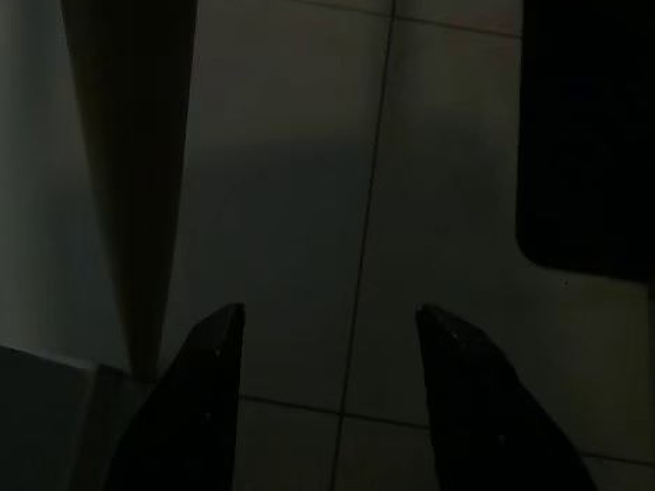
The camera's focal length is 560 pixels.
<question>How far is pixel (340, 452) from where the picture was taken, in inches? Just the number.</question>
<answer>26.0</answer>
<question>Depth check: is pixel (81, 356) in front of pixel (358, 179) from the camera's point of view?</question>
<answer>yep</answer>
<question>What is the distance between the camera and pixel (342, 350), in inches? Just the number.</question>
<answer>27.5</answer>
